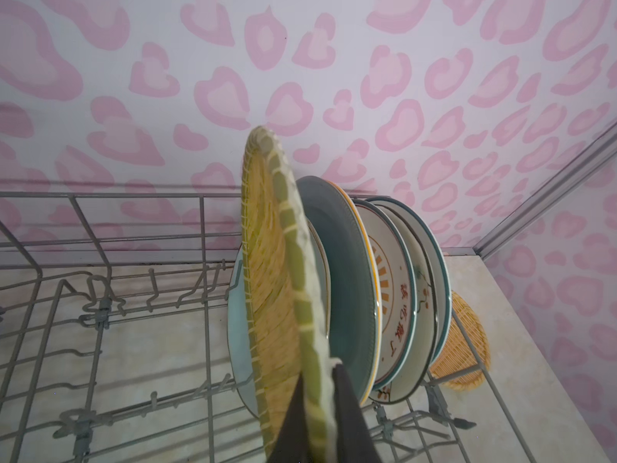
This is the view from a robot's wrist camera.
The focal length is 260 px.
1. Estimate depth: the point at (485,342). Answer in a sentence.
From the lens, the point at (485,342) is about 44.2 cm away.
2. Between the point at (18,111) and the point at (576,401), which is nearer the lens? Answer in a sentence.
For the point at (576,401) versus the point at (18,111), closer to the camera is the point at (18,111).
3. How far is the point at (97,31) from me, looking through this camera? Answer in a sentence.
Relative to the camera, the point at (97,31) sits at a depth of 22.9 cm.
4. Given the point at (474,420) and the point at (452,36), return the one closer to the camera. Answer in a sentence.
Out of the point at (474,420) and the point at (452,36), closest to the camera is the point at (452,36).
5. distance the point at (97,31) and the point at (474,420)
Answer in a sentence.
The direct distance between the point at (97,31) and the point at (474,420) works out to 62.5 cm.
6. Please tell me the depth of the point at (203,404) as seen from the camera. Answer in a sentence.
The estimated depth of the point at (203,404) from the camera is 30.4 cm.
